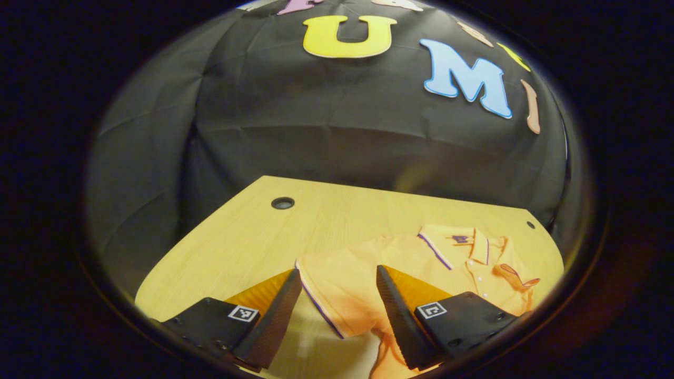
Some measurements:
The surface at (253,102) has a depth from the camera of 457 millimetres.
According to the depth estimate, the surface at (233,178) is 599 millimetres from the camera.
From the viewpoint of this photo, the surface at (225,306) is 61 millimetres away.
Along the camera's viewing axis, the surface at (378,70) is 379 millimetres out.
